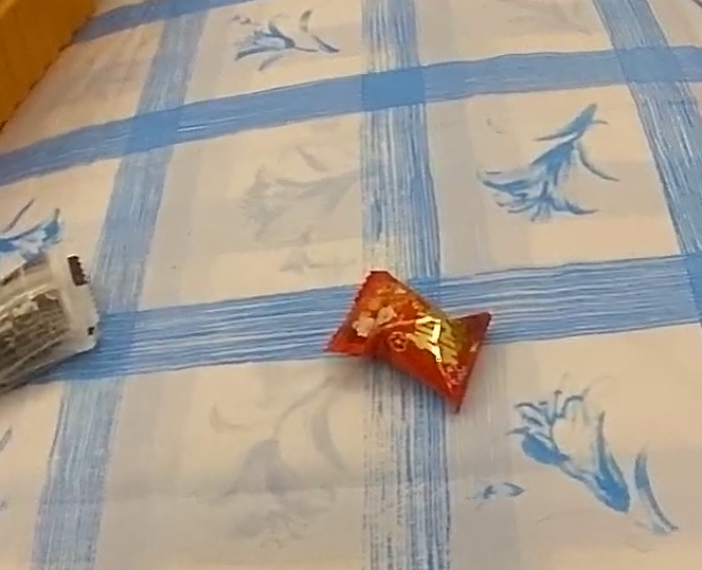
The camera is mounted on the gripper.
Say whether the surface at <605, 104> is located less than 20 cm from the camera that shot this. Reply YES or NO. NO
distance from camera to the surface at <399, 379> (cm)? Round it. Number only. 25
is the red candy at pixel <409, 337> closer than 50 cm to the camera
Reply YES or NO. YES
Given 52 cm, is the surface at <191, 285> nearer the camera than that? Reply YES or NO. YES
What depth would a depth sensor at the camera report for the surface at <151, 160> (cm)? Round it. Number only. 34
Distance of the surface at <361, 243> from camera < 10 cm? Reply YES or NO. NO
